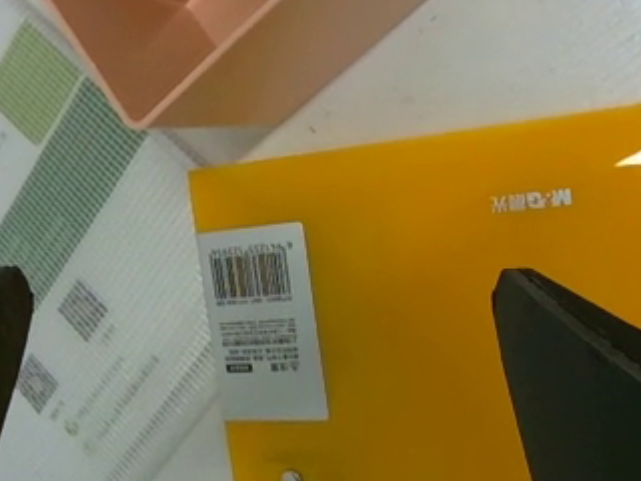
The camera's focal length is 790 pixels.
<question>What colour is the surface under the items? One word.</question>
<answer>White</answer>
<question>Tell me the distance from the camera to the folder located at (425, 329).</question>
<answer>26.4 centimeters</answer>
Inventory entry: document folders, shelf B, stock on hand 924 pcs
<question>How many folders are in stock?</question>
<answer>924 pcs</answer>
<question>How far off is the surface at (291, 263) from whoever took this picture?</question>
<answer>27.2 centimeters</answer>
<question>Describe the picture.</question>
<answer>An orange-yellow folder with a white barcode label lies on a pale surface beside a pinkish-orange container and a white and green printed package, with dark gripper fingers at the edges.</answer>
